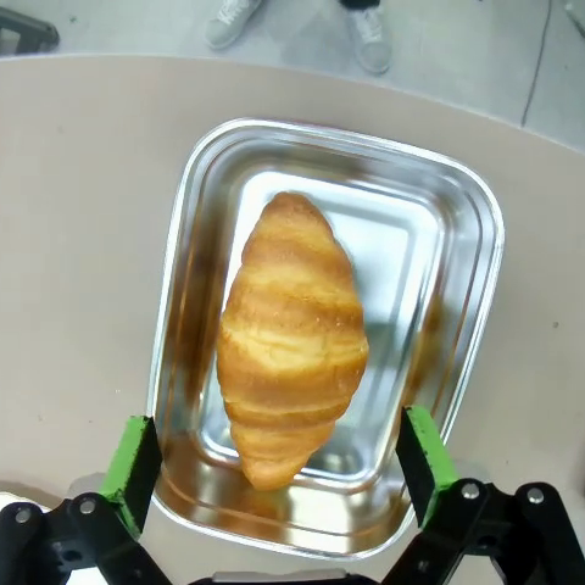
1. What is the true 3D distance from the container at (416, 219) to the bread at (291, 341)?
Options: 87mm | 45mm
87mm
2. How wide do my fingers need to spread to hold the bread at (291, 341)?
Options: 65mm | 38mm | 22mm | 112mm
65mm
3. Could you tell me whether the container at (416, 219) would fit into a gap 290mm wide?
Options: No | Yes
Yes
